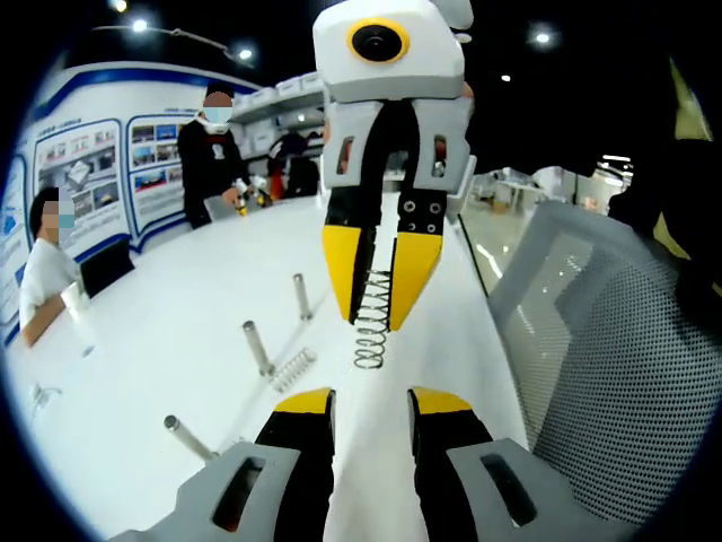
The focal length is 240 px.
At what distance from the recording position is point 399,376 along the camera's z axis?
199 millimetres

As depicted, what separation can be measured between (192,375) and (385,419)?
202 mm

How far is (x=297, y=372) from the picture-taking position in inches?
8.11

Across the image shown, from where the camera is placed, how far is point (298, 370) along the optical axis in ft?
0.68

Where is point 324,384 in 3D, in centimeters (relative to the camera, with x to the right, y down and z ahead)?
(-3.8, 9.4, 19.4)

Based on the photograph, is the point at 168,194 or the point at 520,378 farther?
the point at 168,194

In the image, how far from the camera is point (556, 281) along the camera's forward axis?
20.4 centimetres

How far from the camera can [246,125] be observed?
2.40 meters

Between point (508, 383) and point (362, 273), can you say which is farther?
point (508, 383)

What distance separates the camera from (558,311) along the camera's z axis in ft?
0.62

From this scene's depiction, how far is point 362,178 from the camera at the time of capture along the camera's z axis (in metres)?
0.12

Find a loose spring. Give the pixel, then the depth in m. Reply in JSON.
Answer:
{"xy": [293, 368], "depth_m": 0.205}

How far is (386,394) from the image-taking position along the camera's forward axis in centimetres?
18.3

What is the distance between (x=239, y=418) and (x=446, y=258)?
0.42 metres

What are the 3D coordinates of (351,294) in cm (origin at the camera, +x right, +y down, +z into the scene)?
(-0.7, 0.8, 11.4)

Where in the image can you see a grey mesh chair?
(609, 338)

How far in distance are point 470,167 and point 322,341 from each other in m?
0.21

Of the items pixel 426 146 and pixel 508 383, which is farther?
pixel 508 383

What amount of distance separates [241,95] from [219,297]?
314.0cm
